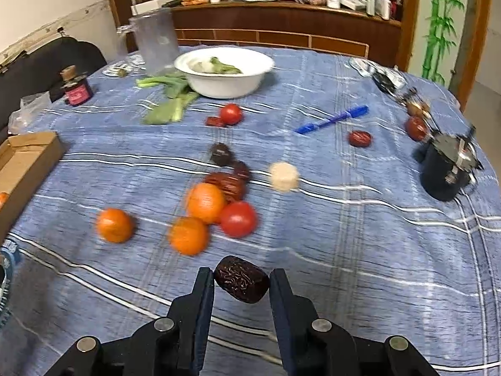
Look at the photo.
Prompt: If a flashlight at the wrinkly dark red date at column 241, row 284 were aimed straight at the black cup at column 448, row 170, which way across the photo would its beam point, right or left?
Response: Right

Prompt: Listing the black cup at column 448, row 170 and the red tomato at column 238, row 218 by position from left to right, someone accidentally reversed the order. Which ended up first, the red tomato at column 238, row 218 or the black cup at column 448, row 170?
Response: The black cup

